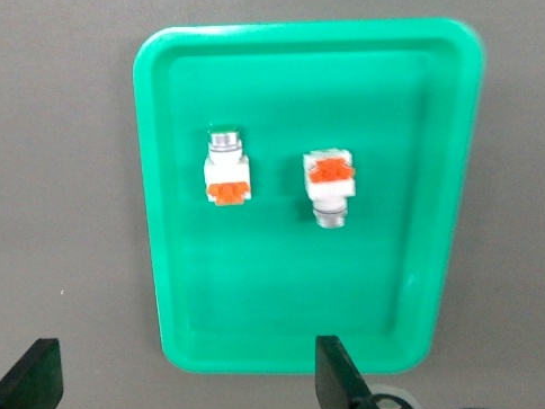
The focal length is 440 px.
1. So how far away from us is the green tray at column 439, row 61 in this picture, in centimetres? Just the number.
34.2
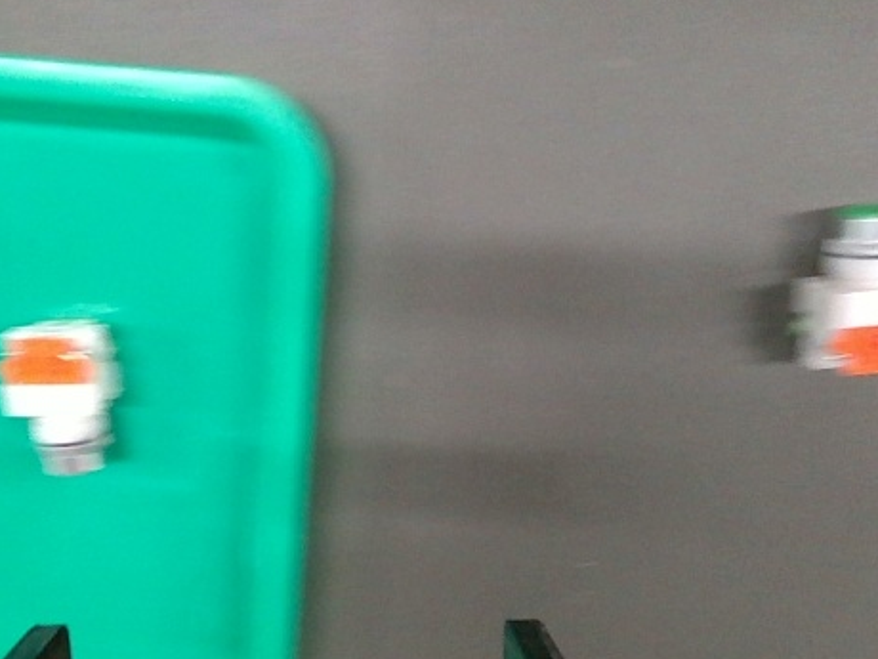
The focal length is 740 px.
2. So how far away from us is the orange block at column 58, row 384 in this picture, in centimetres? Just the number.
30.4
